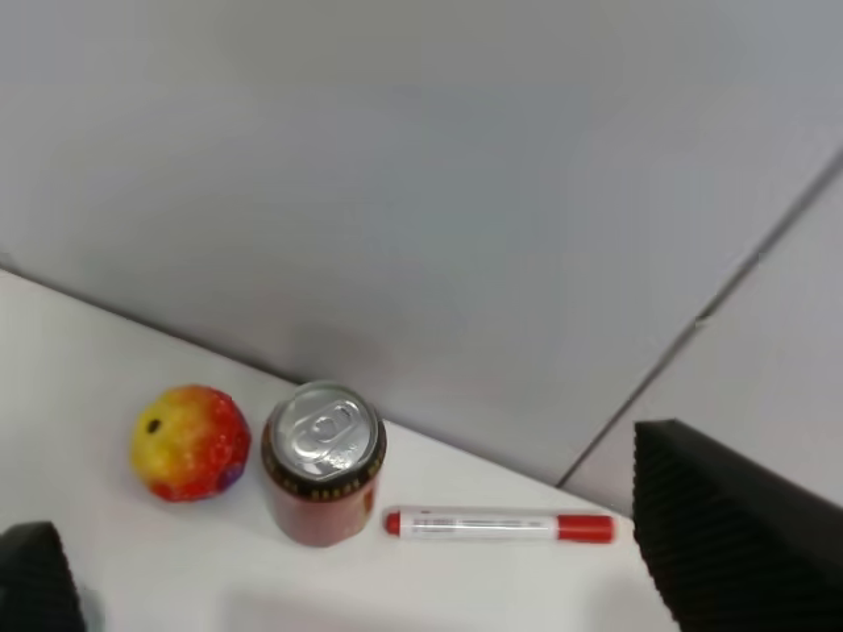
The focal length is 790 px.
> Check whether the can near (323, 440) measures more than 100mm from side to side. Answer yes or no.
No
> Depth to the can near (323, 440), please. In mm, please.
The camera is 411mm from the can near (323, 440).
